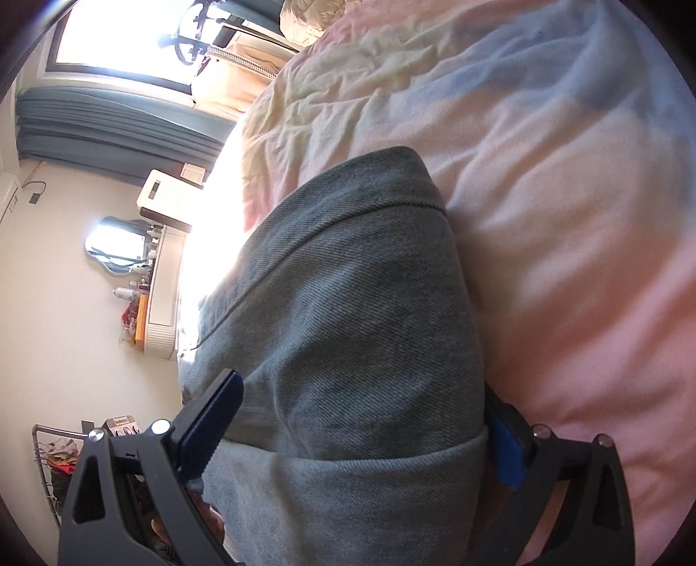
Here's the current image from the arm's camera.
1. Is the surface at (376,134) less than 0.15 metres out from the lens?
no
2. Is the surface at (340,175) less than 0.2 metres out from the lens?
yes
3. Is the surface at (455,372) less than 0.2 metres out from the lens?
yes
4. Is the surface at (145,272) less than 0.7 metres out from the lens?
no
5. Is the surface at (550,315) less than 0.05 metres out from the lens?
no
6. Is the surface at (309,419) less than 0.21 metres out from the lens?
yes
